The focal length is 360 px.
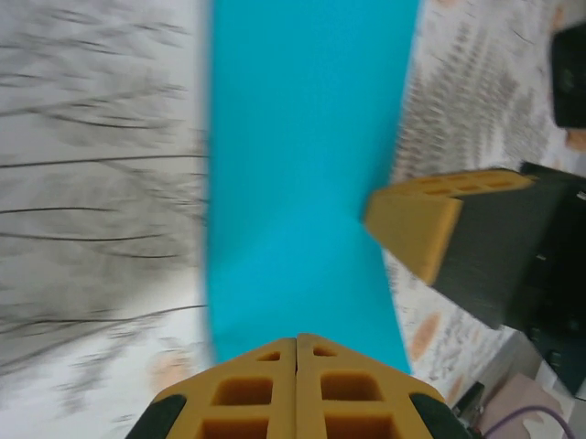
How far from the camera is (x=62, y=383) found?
3.57 inches

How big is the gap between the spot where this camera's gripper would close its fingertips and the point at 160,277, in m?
0.043

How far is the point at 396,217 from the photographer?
5.77 inches

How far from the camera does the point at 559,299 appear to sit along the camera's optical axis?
0.135 meters

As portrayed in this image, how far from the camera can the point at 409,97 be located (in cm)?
15.9

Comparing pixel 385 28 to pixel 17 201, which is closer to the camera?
pixel 17 201

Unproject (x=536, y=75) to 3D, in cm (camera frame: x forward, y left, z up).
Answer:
(26.5, -18.3, 10.7)

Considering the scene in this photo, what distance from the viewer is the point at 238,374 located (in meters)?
0.071

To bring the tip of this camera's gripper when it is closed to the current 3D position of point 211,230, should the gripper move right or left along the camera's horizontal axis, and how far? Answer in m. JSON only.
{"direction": "left", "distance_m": 0.025}

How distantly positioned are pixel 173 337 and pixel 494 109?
0.233 m

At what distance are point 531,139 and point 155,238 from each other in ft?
1.089

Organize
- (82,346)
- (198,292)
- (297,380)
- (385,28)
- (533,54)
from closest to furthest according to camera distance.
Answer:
(297,380), (82,346), (198,292), (385,28), (533,54)

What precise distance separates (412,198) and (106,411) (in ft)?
0.407

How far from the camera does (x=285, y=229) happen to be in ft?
0.425

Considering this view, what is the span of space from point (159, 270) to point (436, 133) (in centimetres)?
15.3

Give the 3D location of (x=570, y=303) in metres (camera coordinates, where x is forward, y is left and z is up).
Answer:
(0.131, -0.103, -0.031)

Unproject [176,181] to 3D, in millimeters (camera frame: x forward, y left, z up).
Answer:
(95, 30, 10)

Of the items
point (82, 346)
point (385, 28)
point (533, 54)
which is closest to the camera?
point (82, 346)

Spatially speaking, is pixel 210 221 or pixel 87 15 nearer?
pixel 87 15

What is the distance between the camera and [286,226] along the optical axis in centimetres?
13.0

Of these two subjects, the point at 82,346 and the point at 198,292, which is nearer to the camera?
the point at 82,346

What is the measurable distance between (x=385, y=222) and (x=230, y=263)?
7.0cm

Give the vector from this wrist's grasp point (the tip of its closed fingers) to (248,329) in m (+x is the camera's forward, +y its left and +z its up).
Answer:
(0.039, 0.017, -0.006)

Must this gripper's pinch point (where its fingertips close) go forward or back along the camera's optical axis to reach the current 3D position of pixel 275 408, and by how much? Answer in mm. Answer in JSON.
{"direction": "back", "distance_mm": 34}

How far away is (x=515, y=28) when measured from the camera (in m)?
0.215

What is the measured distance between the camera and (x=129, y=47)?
0.256 ft

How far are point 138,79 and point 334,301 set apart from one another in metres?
0.123
